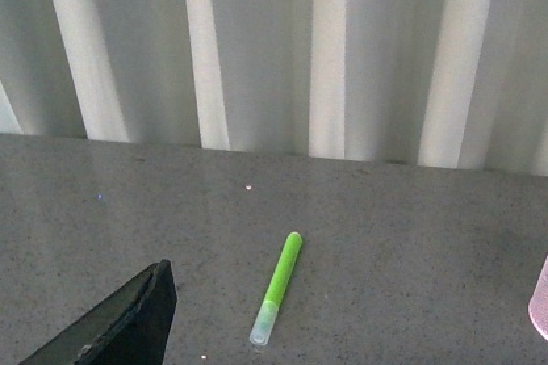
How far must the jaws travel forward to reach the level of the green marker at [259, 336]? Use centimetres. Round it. 23
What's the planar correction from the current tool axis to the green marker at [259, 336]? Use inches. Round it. left: 3; down: 10
